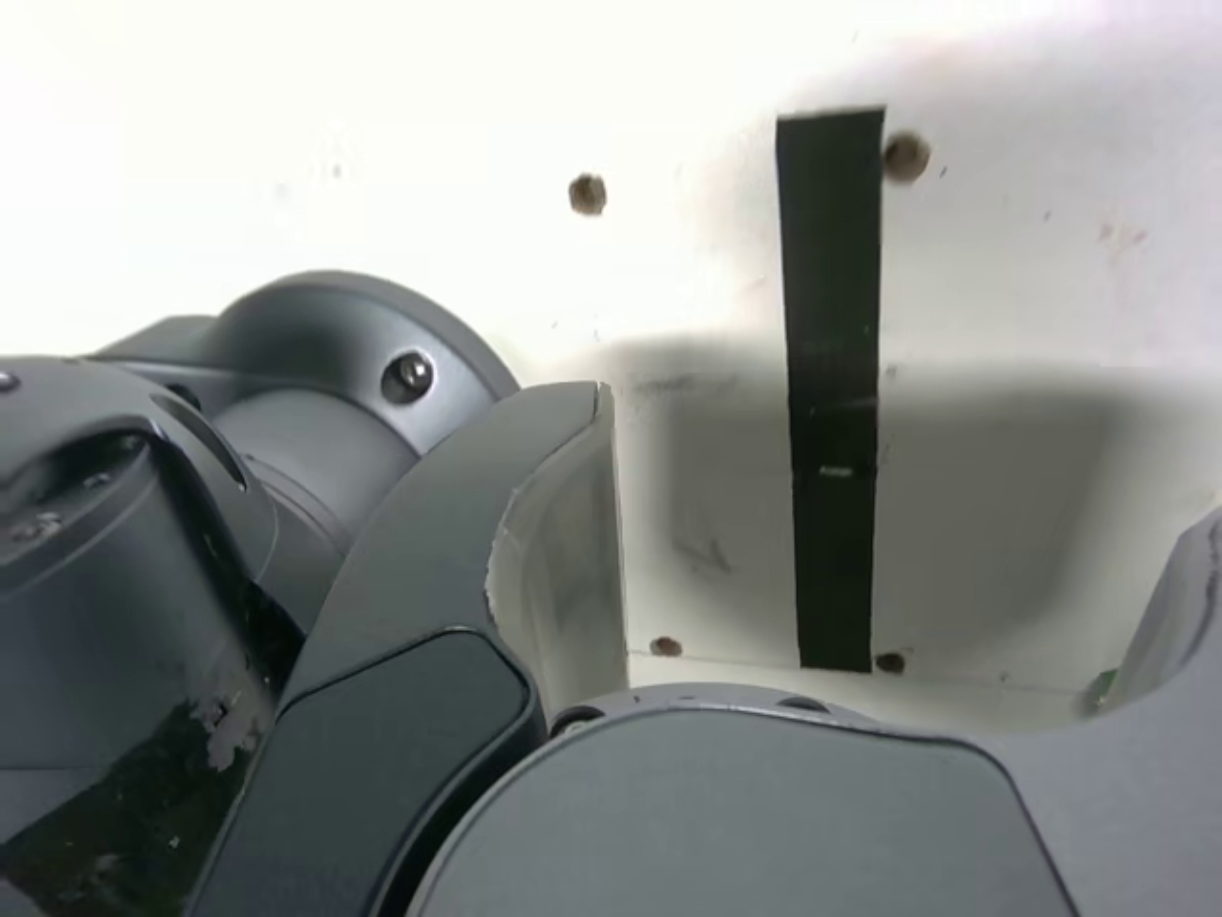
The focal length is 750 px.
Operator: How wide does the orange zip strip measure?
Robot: I can't spot any orange zip strip.
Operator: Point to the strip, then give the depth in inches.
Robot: x=833, y=384, 6.7in
